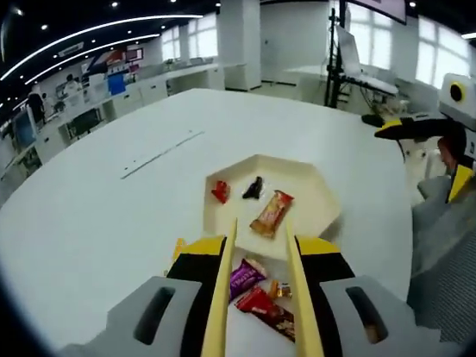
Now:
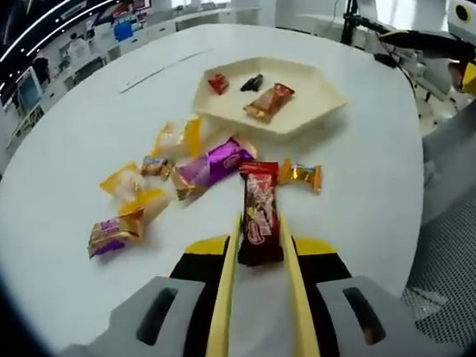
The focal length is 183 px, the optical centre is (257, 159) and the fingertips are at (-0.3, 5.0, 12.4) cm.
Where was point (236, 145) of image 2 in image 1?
[250, 268]
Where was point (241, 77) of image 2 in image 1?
[241, 179]
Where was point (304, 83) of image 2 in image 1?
[303, 183]
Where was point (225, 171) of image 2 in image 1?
[243, 290]
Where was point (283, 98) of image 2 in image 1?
[284, 208]
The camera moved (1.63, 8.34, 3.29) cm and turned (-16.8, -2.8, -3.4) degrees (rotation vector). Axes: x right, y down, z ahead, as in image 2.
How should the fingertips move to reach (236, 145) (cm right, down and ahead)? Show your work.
Match in image 1: (250, 268)
Lens distortion: too large to triangulate
Estimated depth ≈ 18.1 cm
Right of the camera = (x − centre x) × depth / focal length = (236 − 257) × 18.1 / 183 = -2.1 cm
Down from the camera = (y − centre y) × depth / focal length = (145 − 159) × 18.1 / 183 = -1.4 cm
Offset = (right, down, depth) − fingertips = (-2.1, -1.4, 18.1) − (-0.3, 5.0, 12.4) = (-1.8, -6.4, 5.7) cm
Is that point where the fingertips would close? no
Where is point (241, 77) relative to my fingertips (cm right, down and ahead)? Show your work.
Match in image 1: (241, 179)
Lens distortion: too large to triangulate
Estimated depth ≈ 30.4 cm
Right of the camera ≈ -2.8 cm
Down from the camera ≈ -14.8 cm
Offset = (right, down, depth) − fingertips = (-2.8, -14.8, 30.4) − (-0.3, 5.0, 12.4) = (-2.5, -19.8, 18.0) cm
Is that point where the fingertips would close? no
